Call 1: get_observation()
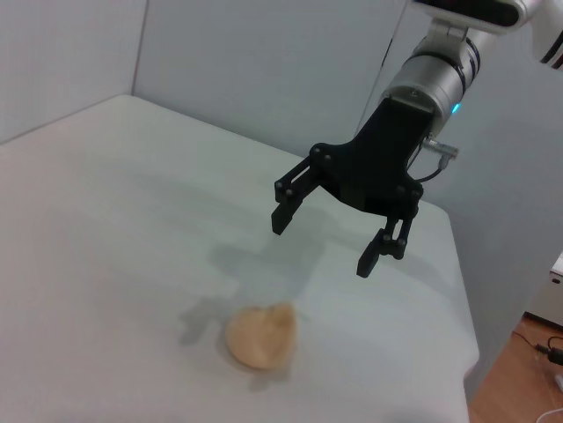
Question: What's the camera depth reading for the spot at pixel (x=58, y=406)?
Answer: 376 mm

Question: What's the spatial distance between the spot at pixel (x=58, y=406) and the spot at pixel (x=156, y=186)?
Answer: 347 mm

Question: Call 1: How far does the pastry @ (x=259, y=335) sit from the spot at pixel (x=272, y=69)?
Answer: 524 mm

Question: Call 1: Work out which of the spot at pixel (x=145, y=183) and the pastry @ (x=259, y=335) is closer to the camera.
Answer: The pastry @ (x=259, y=335)

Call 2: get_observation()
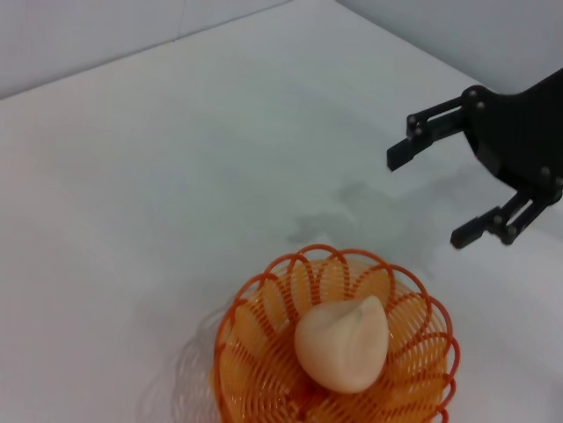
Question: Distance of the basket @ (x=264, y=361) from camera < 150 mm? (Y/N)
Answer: N

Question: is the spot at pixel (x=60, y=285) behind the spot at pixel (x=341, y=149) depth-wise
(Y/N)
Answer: N

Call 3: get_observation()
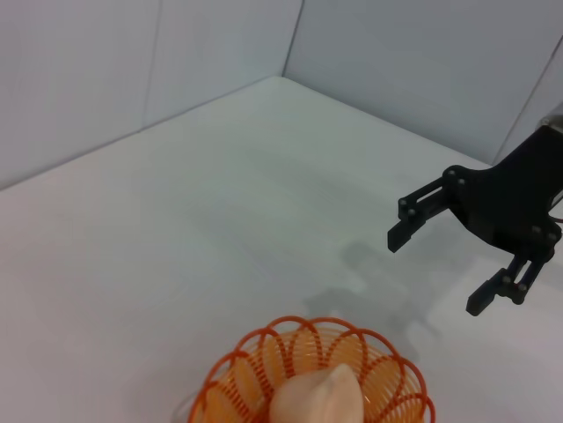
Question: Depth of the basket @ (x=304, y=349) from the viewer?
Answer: 438 mm

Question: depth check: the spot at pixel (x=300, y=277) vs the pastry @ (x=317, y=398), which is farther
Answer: The spot at pixel (x=300, y=277)

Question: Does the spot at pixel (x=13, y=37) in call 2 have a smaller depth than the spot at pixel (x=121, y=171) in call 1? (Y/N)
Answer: Y

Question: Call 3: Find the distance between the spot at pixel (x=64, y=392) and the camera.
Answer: 378 mm

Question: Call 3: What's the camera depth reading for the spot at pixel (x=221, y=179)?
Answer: 632 mm

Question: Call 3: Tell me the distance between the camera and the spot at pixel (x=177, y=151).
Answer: 658 mm

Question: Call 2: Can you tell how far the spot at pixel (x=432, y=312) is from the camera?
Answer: 432 mm

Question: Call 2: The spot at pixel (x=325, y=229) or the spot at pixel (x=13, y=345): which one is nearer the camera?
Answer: The spot at pixel (x=13, y=345)

